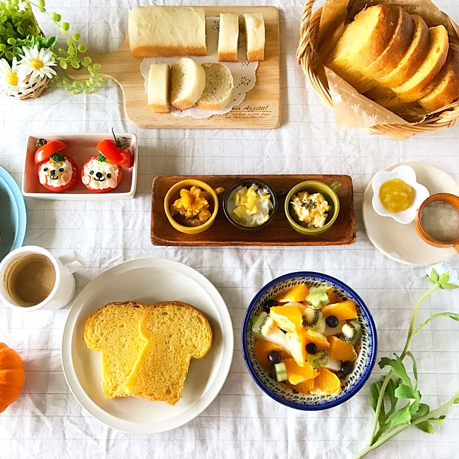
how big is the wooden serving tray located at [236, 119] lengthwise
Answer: Estimated 30.6cm.
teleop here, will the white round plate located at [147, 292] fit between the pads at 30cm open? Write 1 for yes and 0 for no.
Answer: 1
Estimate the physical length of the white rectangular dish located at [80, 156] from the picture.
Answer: Roughly 15.9cm at its longest.
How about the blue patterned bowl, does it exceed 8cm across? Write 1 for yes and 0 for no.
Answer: 1
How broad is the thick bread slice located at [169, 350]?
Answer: Probably around 8.9cm.
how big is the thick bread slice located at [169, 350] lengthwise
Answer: It comes to about 13.3cm.
